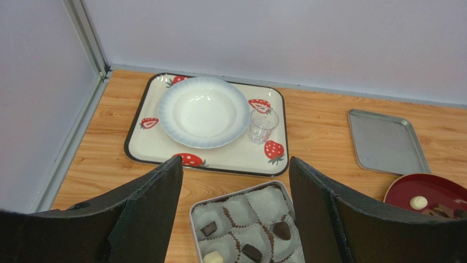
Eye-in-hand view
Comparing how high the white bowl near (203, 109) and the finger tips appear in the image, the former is higher.
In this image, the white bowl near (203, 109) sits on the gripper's left.
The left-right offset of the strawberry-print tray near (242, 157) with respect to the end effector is 1.1 centimeters right.
